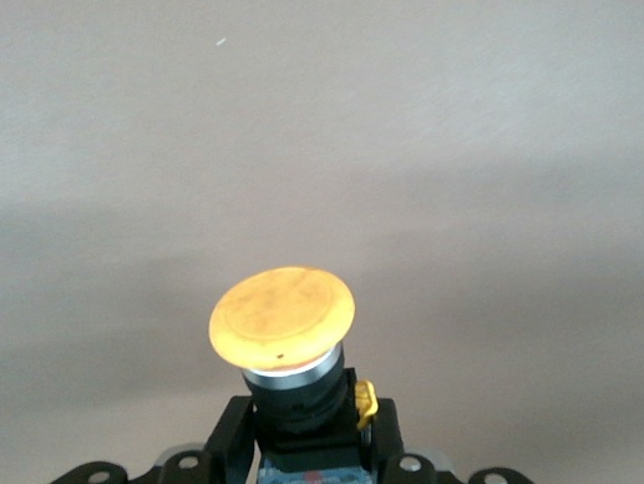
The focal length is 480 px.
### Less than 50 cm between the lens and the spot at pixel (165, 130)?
Yes

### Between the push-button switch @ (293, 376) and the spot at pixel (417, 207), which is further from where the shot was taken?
The spot at pixel (417, 207)

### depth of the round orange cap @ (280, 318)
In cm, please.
Around 11.9 cm

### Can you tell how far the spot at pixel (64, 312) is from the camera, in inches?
Around 11.3 in

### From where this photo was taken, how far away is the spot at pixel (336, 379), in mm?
Around 129 mm

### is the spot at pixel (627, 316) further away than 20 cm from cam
Yes

